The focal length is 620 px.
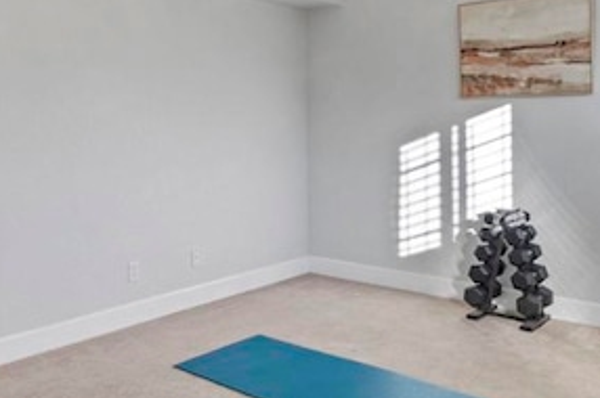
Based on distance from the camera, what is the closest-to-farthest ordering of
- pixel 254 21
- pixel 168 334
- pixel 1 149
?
1. pixel 1 149
2. pixel 168 334
3. pixel 254 21

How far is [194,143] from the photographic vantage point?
14.2 ft

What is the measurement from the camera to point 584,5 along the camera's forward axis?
4017 millimetres

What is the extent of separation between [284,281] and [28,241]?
7.53 feet

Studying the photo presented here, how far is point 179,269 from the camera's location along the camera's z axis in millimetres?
4303

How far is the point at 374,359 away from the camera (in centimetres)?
352

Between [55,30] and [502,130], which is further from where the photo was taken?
[502,130]

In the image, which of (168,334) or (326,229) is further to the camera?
(326,229)

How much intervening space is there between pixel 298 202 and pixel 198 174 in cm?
122

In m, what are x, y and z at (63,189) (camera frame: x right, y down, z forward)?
(-1.40, -0.06, 3.51)

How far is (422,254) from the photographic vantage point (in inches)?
191

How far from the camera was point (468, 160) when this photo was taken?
4.59m

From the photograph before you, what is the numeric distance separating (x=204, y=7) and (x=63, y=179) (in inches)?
65.7

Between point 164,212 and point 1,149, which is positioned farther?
point 164,212

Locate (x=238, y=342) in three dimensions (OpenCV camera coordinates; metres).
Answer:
(-0.38, 0.83, 3.69)

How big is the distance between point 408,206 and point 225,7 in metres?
2.06

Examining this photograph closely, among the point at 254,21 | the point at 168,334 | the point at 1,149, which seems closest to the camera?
the point at 1,149

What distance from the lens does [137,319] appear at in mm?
3982

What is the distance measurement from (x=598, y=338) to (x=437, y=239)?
121cm

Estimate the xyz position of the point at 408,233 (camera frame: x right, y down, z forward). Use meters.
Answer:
(0.80, 0.24, 4.91)

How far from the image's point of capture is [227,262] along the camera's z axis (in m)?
4.70

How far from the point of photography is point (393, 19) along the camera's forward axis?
4821mm

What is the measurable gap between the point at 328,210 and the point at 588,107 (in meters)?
2.13
